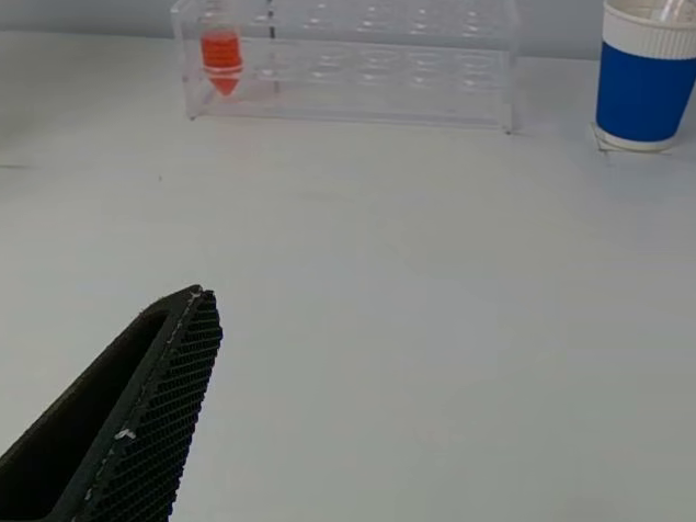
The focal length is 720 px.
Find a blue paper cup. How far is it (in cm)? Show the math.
Pixel: (652, 52)
Endpoints: (652, 150), (661, 23)
Size in pixels = √((661 − 652)² + (150 − 23)²) = 127 px
Actual size ≈ 8.7 cm
Depth = focal length × actual size ÷ size in pixels = 720 × 8.7 ÷ 127 = 49.3 cm
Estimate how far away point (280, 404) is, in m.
0.296
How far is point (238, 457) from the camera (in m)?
0.273
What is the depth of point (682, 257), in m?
0.399
